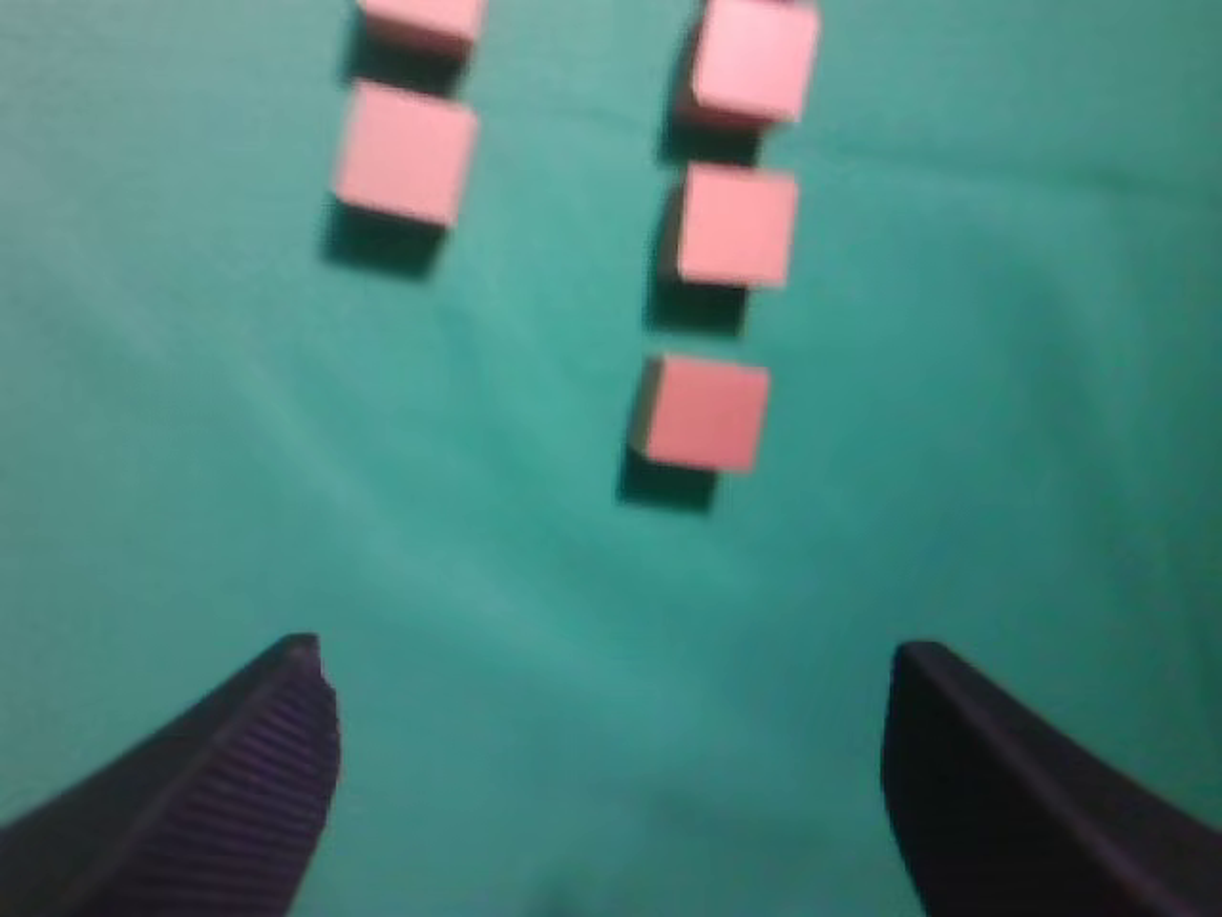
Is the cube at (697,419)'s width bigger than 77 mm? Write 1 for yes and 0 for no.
0
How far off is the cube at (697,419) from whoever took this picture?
10.2 in
